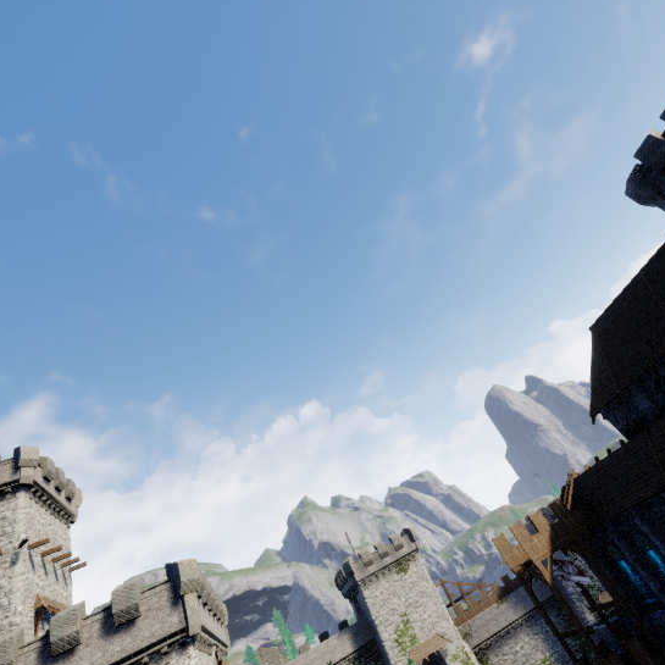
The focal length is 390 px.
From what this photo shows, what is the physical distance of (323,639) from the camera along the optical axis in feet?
180

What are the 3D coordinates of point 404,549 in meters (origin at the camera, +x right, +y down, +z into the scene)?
(10.64, 31.32, 56.48)

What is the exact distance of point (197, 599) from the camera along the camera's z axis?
2456 cm

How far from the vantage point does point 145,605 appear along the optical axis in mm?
23866

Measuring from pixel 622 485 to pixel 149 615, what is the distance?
3159 cm

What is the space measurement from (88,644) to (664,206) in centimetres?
4134

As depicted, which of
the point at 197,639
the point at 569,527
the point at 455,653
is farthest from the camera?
the point at 455,653

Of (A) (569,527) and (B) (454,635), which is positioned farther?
(B) (454,635)

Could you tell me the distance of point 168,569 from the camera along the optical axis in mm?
25204

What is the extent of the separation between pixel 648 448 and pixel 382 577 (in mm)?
41873

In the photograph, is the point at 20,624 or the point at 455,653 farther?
the point at 455,653

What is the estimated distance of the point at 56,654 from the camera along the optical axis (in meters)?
22.0

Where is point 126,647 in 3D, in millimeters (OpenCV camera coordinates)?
(-11403, 17546, 22578)

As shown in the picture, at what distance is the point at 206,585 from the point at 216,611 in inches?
244

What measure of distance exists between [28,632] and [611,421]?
44552mm

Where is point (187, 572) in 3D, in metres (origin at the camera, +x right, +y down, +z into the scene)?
(-8.91, 14.91, 24.90)

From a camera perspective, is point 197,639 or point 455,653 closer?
point 197,639

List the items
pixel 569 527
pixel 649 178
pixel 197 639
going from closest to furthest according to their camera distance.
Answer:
pixel 649 178 < pixel 197 639 < pixel 569 527

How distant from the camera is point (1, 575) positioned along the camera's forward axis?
29.0 m

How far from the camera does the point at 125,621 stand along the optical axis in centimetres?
2308

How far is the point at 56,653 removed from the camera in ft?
72.1

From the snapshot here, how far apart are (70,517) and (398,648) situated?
41479 millimetres

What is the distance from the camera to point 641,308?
26543mm
